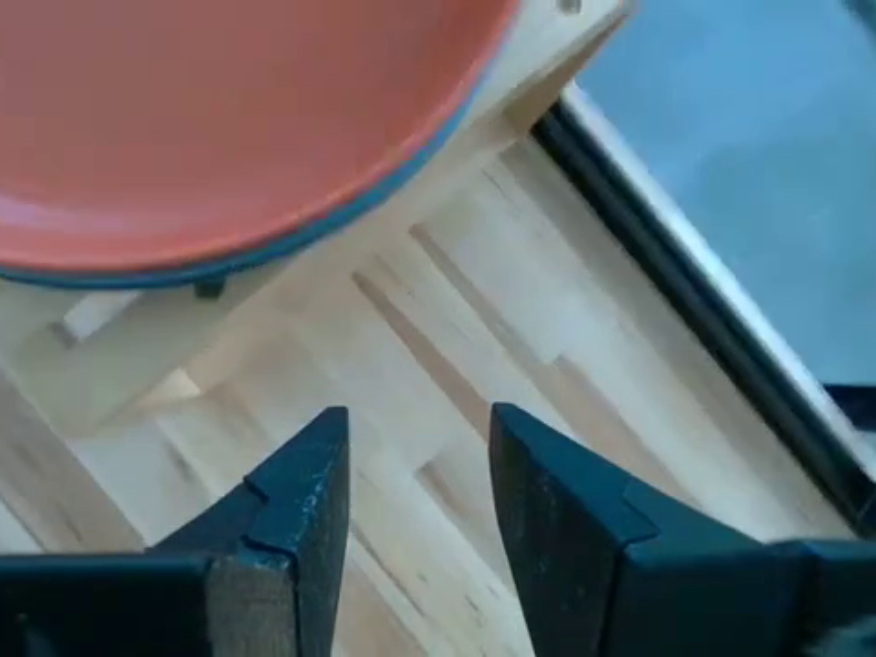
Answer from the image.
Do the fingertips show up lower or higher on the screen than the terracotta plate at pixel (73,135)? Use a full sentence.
In the picture, the fingertips appear lower than the terracotta plate at pixel (73,135).

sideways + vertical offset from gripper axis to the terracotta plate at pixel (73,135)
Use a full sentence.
The alignment correction needed for the terracotta plate at pixel (73,135) in the gripper frame is 3.2 inches left and 2.0 inches up.

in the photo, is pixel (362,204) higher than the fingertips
Yes.

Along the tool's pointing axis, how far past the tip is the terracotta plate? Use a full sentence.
The remaining forward travel before the fingers are even with the terracotta plate is 2.1 inches.

